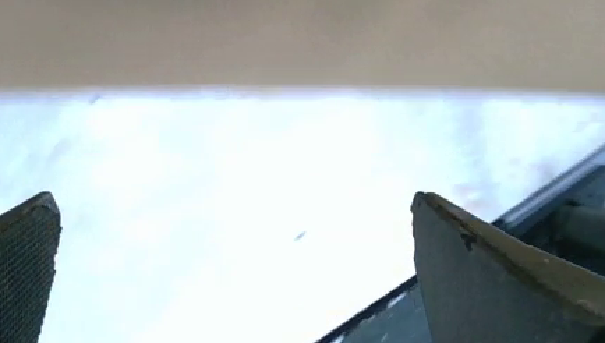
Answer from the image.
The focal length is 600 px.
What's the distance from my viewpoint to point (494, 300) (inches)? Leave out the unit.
4.3

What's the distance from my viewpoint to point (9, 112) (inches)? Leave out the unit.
9.4

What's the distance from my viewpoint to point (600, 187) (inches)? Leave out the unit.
25.2

